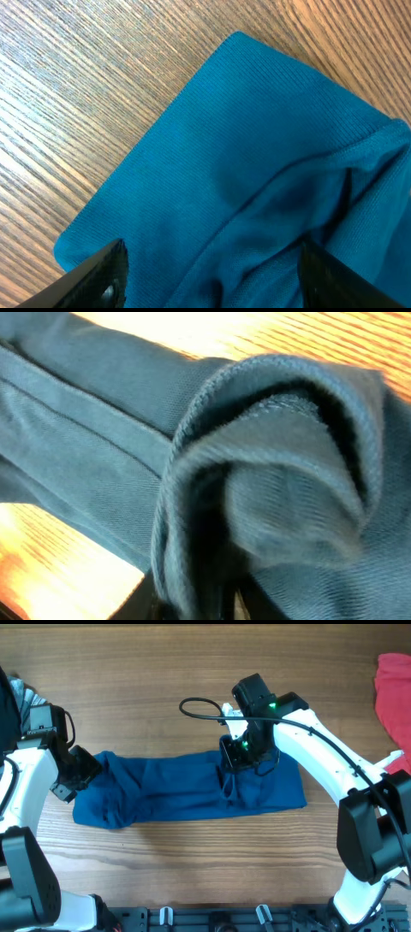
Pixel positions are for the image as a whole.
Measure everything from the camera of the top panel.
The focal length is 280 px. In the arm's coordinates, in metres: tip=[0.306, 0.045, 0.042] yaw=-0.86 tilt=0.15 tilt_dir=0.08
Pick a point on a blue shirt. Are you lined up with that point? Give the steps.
Blue shirt: at (266, 154)
Where the gripper would land: (204, 187)
Gap right in the image ≈ 0.031 m
Gap up in the image ≈ 0.018 m
Image right, in the arm's axes = (cos(yaw), sin(yaw)) = (cos(-0.86), sin(-0.86)) = (0.652, -0.758)
Image up, in the arm's axes = (-sin(yaw), cos(yaw)) = (0.758, 0.652)
Move = gap right × image right + gap up × image up = 0.031 × (0.652, -0.758) + 0.018 × (0.758, 0.652) = (0.034, -0.012) m
New position = tip + move = (0.306, 0.045) + (0.034, -0.012) = (0.340, 0.033) m
Length of the move = √(0.034² + (-0.012)²) = 0.036 m
Lined up (within 0.02 m)? 0.036 ≥ 0.02, so no
